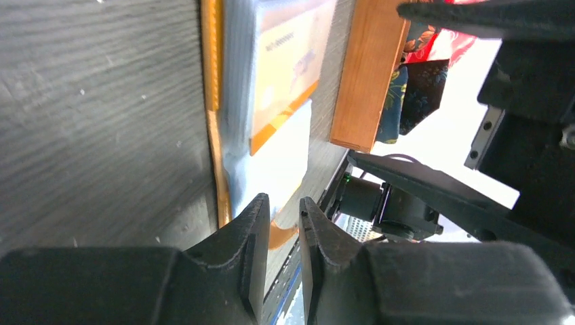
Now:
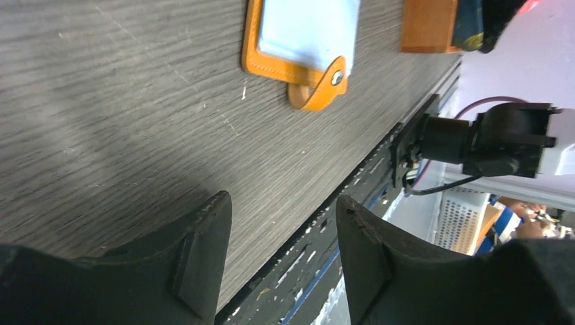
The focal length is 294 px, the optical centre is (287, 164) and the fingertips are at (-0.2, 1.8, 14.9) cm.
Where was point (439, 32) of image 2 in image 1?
[365, 136]
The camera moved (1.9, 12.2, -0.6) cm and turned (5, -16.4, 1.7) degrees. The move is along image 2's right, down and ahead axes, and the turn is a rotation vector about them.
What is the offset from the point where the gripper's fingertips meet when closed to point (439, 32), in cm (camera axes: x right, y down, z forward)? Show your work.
In image 1: (365, 136)
Lens distortion: small
With the camera's turn undone = (365, 136) rotated by (-5, 16.4, -1.7) degrees = (464, 156)
Parallax in y = 156 − 32 = 124 px
Pixels from centre = 156 − 164 = -8 px
Depth = (focal length × move down − pixels from centre × move ahead) ÷ parallax = (294 × 12.2 − (-8) × (-0.6)) ÷ 124 = (3586.8 − 4.8) ÷ 124 = 3582 ÷ 124 = 28.9 cm
Right of the camera ≈ 15.1 cm
Down from the camera ≈ -13.2 cm
From the fingertips = (right, down, depth) − fingertips = (15.1, -13.2, 28.9) − (-0.2, 1.8, 14.9) = (15.3, -15.0, 14.0) cm
If I closed now, would that point be between the fingertips? no
